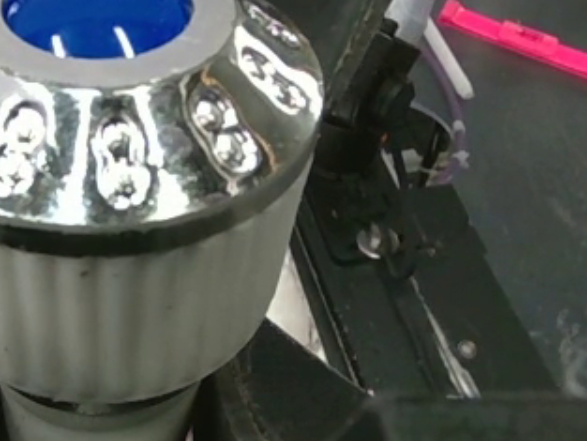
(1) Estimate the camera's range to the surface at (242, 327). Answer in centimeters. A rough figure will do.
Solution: I'd estimate 8 centimeters.
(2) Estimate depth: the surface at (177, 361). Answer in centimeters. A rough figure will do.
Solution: 7 centimeters, roughly.
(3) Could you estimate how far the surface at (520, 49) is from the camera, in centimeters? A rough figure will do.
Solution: It's roughly 77 centimeters from the lens.
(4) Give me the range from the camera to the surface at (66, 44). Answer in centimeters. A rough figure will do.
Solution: Its depth is about 6 centimeters.
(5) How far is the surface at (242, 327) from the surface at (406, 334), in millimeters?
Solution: About 509 millimeters apart.
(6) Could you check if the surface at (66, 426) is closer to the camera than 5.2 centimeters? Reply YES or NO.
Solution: NO
